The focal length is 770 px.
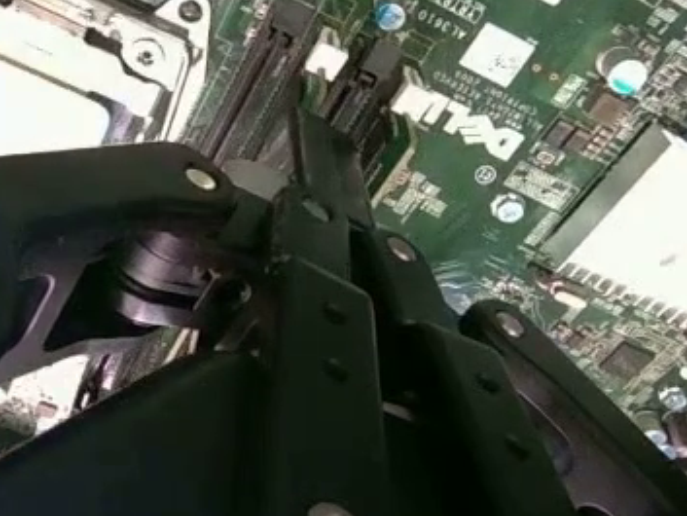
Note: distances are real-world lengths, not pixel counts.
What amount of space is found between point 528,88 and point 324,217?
77 millimetres

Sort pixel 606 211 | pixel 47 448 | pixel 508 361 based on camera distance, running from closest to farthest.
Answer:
pixel 47 448 < pixel 508 361 < pixel 606 211

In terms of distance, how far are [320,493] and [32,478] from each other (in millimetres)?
25

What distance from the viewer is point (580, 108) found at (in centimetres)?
18.6

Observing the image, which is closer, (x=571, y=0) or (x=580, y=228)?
(x=571, y=0)

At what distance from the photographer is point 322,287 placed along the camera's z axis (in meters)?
0.10

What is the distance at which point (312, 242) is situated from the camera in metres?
0.12

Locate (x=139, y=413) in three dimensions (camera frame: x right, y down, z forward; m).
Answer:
(-0.021, 0.016, 0.077)

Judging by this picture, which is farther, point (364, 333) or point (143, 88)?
point (143, 88)

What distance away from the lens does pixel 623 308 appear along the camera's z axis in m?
0.23

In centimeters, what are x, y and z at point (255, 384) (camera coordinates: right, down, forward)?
(-1.0, 1.4, 8.8)

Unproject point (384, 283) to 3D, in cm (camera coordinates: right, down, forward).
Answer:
(0.6, 0.4, 12.3)

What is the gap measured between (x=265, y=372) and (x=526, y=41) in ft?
0.39

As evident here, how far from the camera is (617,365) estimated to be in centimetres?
23.7

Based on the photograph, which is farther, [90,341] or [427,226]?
[427,226]

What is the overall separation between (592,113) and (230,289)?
10.7 cm

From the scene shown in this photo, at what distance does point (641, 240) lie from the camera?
0.20 meters

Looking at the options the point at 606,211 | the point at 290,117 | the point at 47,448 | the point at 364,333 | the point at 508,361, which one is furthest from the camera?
the point at 606,211

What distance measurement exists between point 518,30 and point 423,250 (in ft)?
0.21

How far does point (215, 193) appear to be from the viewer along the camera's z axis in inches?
4.66

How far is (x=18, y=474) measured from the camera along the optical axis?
6.5cm

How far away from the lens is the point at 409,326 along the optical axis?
0.11 metres

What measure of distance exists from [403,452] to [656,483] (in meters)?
0.04
